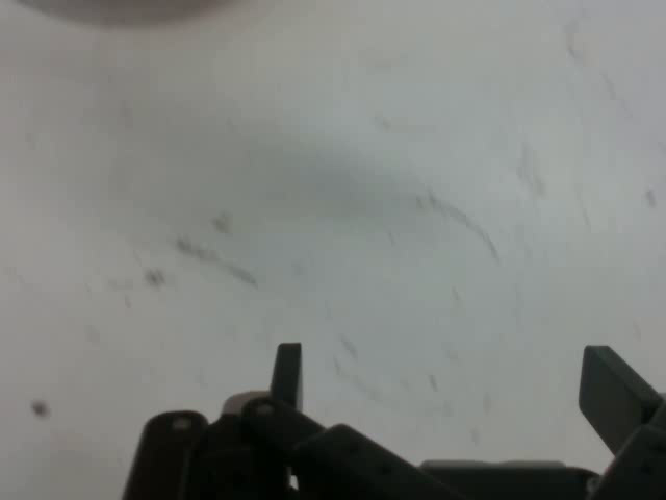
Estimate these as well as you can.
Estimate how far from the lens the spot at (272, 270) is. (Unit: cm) 34.4
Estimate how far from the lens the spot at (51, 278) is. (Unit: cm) 33.3
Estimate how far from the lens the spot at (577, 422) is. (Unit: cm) 34.6
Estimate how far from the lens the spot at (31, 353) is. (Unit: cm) 32.7
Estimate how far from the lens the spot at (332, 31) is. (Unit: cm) 36.9
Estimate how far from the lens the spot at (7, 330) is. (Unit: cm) 32.7
